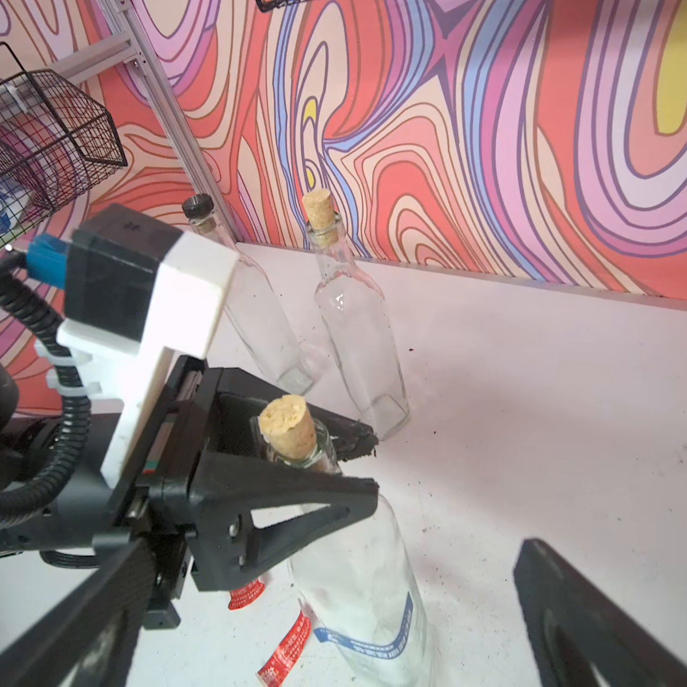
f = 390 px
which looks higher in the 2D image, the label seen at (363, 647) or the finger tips the finger tips
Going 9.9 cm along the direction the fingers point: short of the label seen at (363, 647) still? no
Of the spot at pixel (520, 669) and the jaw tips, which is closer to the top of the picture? the jaw tips
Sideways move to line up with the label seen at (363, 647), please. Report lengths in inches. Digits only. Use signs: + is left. -0.6
